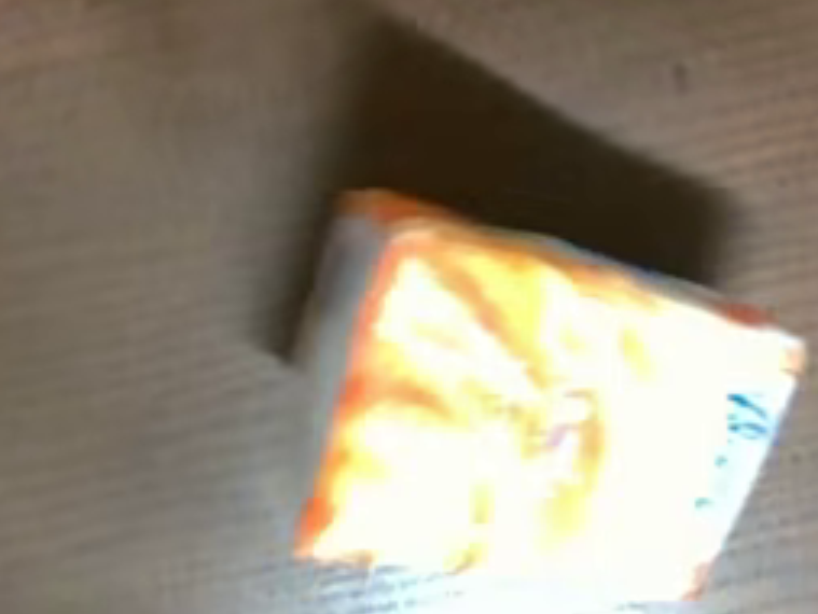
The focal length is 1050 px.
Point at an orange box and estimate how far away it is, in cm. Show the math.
Pixel: (554, 392)
Endpoints: (488, 570), (580, 254)
Size in the image = √((580 - 488)² + (570 - 254)²) = 329 px
Physical size ≈ 5.5 cm
Distance from the camera = focal length × physical size / size in the image = 1050 × 5.5 / 329 = 17.6 cm
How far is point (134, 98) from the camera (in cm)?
17.4
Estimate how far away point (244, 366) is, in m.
0.189
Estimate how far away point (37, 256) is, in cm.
17.9
